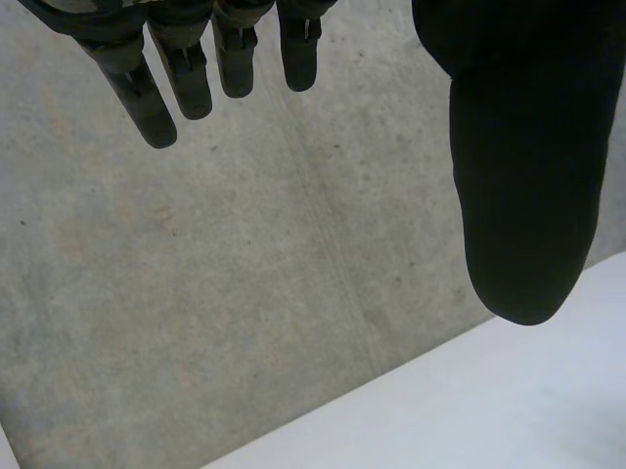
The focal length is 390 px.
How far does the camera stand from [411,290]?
28.99 inches

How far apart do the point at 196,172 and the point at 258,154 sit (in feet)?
0.36

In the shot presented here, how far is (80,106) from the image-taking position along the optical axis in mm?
608

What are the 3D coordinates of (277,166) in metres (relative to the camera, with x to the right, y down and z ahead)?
(-0.065, -0.126, 0.680)

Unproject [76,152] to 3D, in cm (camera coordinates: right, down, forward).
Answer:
(-37.6, -13.5, 60.3)

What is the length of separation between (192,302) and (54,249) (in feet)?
0.74

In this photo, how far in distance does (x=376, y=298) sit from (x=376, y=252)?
3.38 inches

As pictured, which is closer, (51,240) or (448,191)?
(51,240)

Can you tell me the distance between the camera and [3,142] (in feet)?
1.90

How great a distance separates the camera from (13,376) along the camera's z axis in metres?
0.57

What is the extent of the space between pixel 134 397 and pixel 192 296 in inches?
7.17

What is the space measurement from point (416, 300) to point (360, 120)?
359 millimetres

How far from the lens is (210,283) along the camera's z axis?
2.119 feet

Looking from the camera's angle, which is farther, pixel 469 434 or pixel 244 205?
pixel 244 205

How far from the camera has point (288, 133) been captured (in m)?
0.69

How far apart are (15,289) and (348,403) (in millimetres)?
558

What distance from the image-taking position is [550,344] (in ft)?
2.07

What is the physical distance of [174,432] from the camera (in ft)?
2.05

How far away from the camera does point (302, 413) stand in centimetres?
67.4

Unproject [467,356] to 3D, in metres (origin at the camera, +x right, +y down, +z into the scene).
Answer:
(0.267, 0.207, 0.667)
